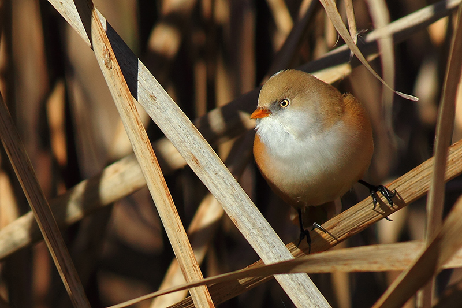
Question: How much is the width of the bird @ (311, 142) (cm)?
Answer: roughly 4.8 centimetres

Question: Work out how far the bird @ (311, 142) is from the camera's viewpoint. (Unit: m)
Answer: roughly 0.249 metres

